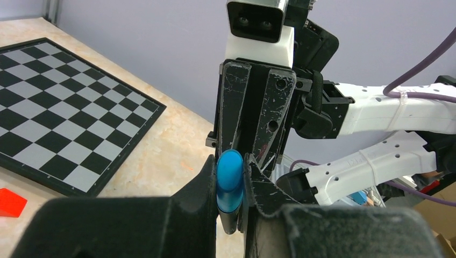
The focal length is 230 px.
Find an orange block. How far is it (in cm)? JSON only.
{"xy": [13, 202], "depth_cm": 29.1}
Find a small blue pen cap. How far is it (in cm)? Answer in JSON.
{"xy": [230, 182], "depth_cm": 12.0}
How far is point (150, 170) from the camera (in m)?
0.453
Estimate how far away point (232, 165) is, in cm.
12.5
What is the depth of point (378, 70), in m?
0.609
